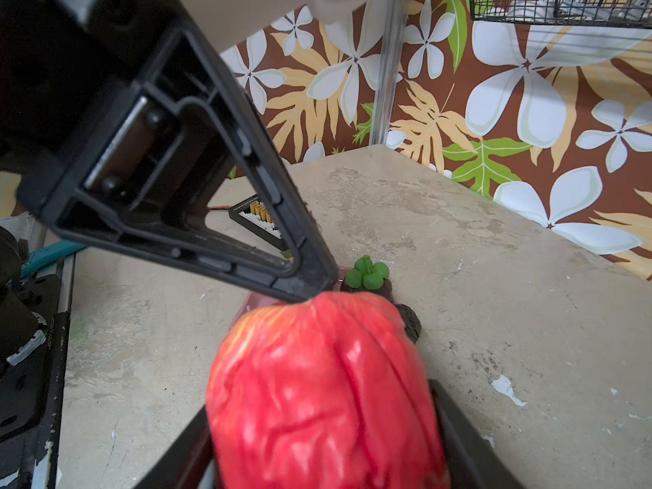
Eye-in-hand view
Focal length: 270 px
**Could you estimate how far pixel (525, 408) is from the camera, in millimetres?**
269

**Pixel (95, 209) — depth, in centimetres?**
7

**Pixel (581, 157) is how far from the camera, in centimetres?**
46

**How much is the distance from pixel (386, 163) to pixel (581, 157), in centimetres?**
36

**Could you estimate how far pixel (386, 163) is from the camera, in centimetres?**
68

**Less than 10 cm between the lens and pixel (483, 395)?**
No.

